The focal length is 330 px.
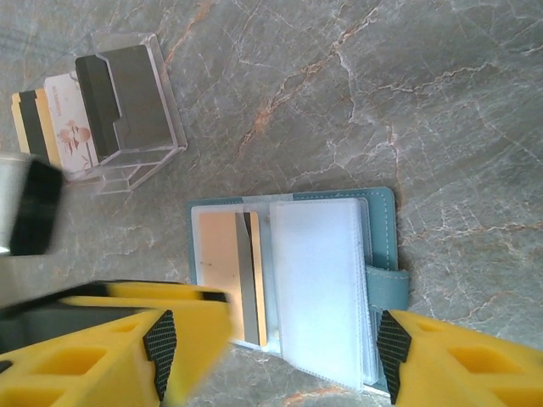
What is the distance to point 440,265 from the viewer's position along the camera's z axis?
15.4 centimetres

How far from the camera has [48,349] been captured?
67 mm

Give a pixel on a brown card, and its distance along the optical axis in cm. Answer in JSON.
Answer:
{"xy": [216, 263], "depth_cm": 22.9}

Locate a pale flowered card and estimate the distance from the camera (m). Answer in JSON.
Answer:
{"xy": [68, 127], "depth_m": 0.265}

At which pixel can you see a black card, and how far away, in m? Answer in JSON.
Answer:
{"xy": [119, 89], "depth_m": 0.256}

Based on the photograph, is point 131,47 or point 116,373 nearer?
point 116,373

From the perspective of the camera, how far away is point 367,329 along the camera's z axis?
164 millimetres

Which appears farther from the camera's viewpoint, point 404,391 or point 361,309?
point 361,309

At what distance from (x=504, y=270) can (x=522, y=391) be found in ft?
0.326

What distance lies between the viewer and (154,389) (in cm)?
8.0

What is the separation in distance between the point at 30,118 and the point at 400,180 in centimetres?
29.4

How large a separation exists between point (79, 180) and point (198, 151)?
10.1 centimetres

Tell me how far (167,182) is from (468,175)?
0.715 feet

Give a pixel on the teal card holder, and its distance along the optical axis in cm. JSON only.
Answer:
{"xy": [382, 220], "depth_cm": 16.3}

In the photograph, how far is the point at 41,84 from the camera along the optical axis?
424 mm

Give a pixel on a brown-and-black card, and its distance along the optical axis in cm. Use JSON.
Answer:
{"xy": [25, 123], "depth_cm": 27.3}

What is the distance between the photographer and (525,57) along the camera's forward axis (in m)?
0.130

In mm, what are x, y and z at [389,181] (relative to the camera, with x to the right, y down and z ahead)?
(58, -10, 166)

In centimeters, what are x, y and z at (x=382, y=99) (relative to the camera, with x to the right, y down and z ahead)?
(5.4, -5.1, 16.5)

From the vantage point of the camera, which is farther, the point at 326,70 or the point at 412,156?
the point at 326,70

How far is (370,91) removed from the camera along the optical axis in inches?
6.64

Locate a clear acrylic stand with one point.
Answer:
(140, 157)

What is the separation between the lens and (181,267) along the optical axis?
271 millimetres
